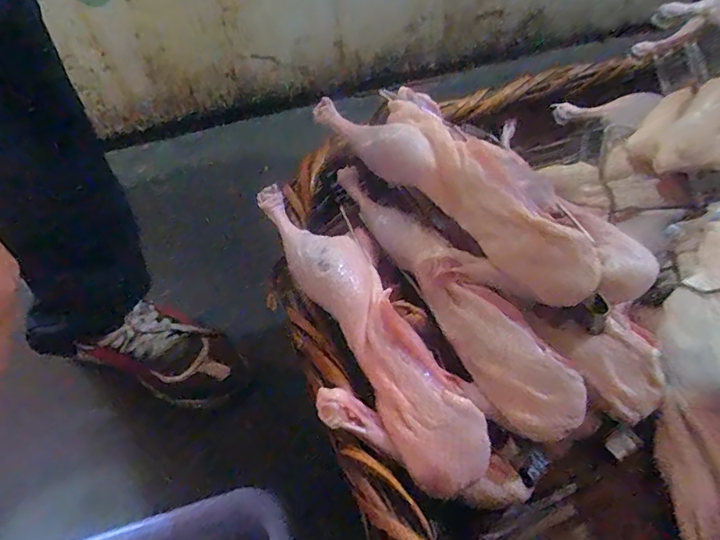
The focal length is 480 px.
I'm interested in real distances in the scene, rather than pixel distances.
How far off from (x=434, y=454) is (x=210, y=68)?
2.712 ft

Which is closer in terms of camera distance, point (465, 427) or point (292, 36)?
point (465, 427)

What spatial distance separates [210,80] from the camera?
2.933ft

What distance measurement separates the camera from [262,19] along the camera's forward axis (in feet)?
2.739

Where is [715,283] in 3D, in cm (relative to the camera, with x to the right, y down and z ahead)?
(28.2, 1.1, 38.1)

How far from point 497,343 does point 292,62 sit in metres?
0.777

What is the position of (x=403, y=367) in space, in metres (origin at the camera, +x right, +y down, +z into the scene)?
(0.026, 0.059, 0.290)

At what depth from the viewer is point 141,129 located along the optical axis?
3.008 feet

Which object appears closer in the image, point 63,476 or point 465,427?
point 465,427

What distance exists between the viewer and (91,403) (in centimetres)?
63.5

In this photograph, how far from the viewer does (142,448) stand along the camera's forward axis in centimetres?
61.7

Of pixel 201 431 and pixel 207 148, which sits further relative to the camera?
pixel 207 148

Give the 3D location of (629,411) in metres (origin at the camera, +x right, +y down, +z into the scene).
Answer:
(0.192, 0.100, 0.341)

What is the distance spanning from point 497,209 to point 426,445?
15.1 cm

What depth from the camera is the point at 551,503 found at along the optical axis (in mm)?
383

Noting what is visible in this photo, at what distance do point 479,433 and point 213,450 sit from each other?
0.428 m

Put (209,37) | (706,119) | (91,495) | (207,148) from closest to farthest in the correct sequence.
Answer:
(706,119)
(91,495)
(209,37)
(207,148)

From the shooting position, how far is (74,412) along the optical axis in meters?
0.633

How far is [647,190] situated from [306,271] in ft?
1.328

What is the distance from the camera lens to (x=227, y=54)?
0.864 m

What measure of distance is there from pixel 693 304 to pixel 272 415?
45.4cm

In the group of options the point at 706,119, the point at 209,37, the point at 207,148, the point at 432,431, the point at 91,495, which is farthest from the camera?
the point at 207,148

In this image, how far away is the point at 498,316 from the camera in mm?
314
